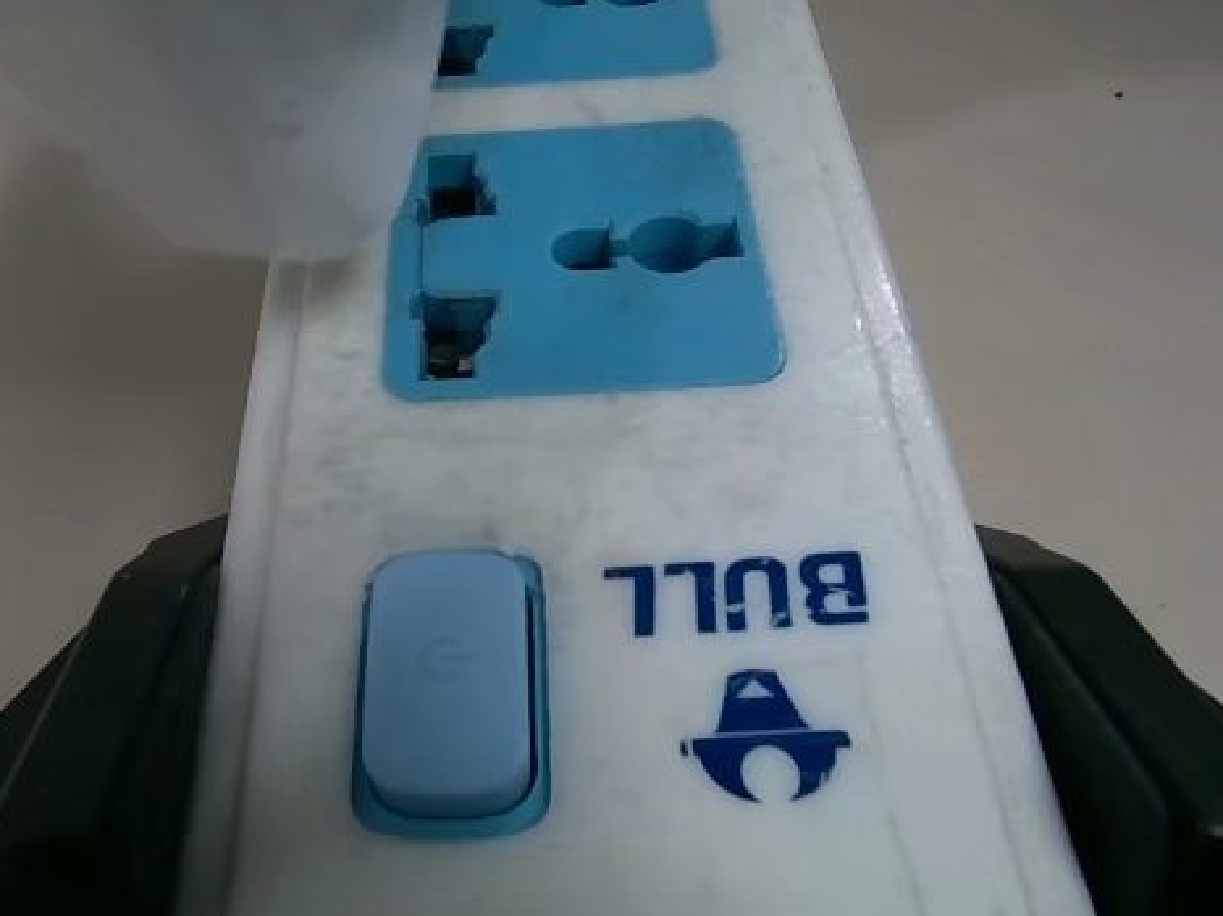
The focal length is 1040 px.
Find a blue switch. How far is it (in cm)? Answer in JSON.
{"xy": [452, 707], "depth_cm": 6.7}
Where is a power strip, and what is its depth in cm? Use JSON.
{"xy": [662, 534], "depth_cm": 7.4}
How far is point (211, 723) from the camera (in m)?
0.069
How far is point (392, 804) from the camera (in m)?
0.065
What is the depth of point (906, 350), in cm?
8.1
